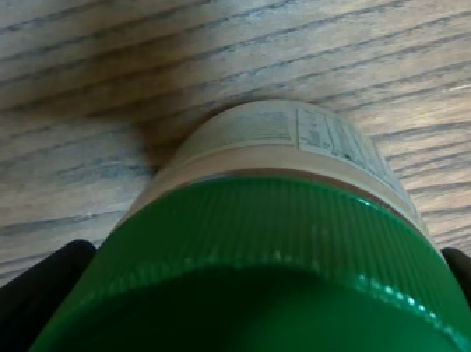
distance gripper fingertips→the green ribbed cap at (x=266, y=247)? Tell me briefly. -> Measured at the fingertips, my distance to the green ribbed cap at (x=266, y=247) is 3.7 cm.
